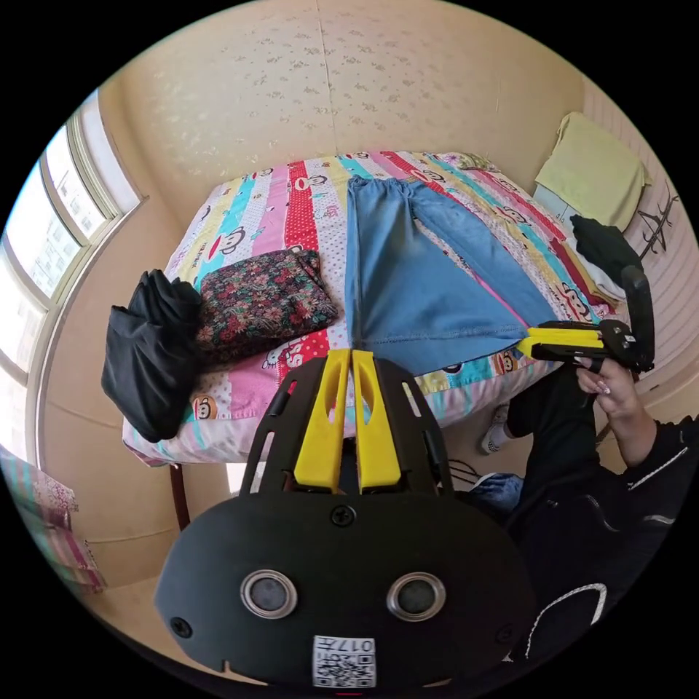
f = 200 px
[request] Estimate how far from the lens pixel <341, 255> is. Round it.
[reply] Maybe 52 cm.
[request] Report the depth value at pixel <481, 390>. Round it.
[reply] Approximately 38 cm.
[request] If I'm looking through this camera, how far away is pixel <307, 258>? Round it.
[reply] I'd say 50 cm.
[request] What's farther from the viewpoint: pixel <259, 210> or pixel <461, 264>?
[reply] Pixel <259, 210> is the farther one.
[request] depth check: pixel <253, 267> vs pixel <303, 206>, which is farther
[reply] Pixel <303, 206> lies farther out.
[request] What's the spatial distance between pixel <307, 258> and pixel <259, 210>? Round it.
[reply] About 53 cm apart.
